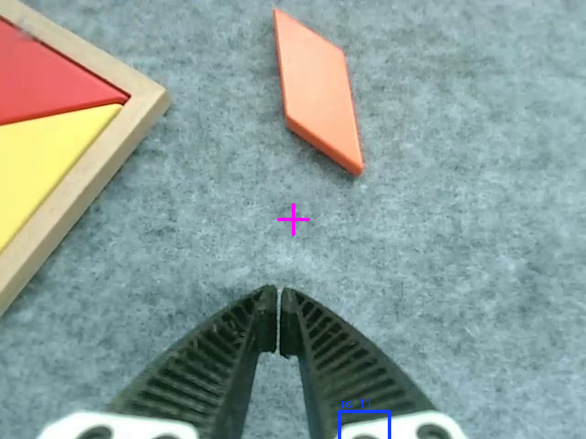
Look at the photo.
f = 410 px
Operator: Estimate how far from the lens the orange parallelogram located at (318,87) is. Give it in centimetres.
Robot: 15.5 centimetres.
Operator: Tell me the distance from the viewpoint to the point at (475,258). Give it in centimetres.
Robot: 14.5 centimetres.
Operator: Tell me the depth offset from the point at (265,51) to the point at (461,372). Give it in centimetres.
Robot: -3.4 centimetres.
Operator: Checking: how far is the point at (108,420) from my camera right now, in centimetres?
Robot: 7.3 centimetres.
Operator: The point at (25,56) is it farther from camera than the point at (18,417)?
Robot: Yes.
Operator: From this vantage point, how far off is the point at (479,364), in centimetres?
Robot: 13.7 centimetres.
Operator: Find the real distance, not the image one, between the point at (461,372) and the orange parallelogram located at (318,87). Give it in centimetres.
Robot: 11.2 centimetres.
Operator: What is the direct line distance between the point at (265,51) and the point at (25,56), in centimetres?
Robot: 9.2 centimetres.
